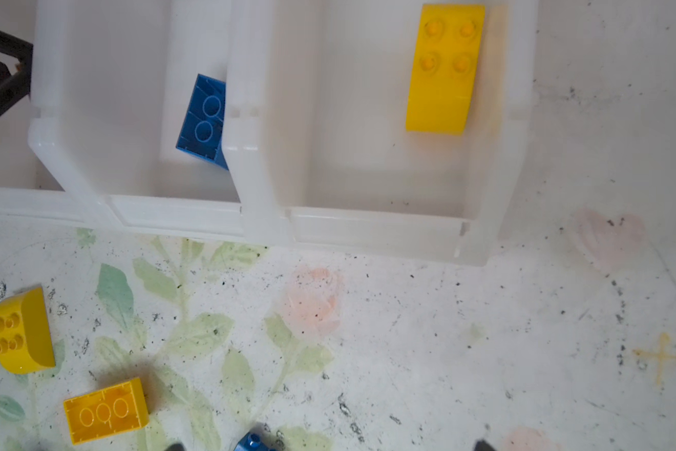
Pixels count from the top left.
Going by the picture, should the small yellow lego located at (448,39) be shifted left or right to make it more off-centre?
right

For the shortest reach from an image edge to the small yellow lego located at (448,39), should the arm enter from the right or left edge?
right

